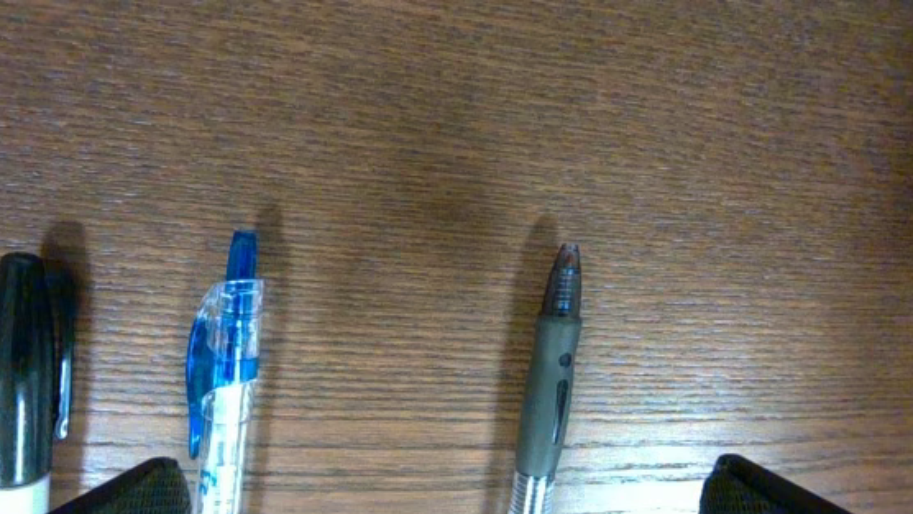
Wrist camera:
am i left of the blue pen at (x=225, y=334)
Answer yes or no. no
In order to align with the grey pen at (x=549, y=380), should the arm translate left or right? right
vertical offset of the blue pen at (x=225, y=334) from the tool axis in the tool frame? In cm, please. up by 1.3 centimeters
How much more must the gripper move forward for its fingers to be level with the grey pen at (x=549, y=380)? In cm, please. 3.4 centimeters
